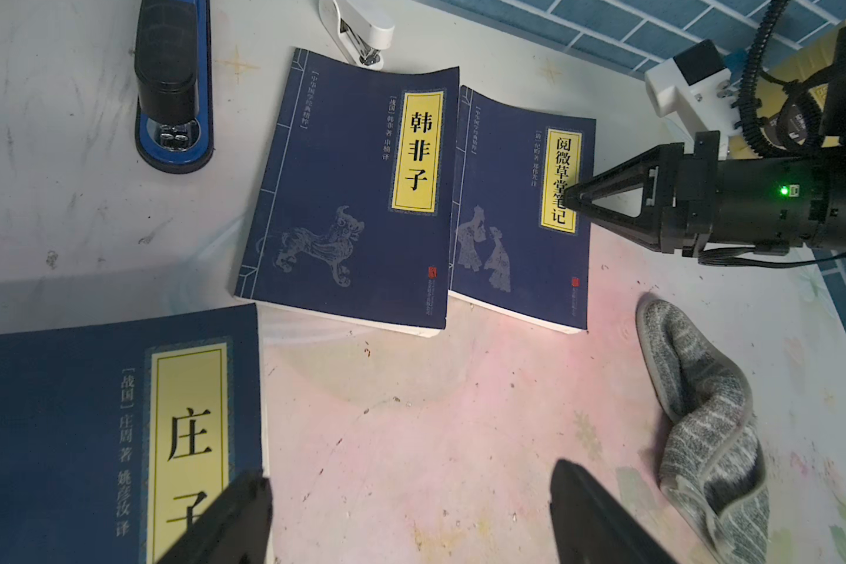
lateral gap from the gripper to the cover @ (347, 240) = 0.042 meters left
the small white stapler @ (358, 24) up/down offset (gripper frame) = 0.093 meters up
the small white stapler @ (358, 24) left-right offset from the fingertips = 0.039 meters left
range to the yellow title label @ (421, 117) from gripper tips = 0.244 meters
fingertips to the book @ (49, 451) = 0.136 meters
the cover @ (347, 240) along-axis offset from the fingertips = 0.170 meters
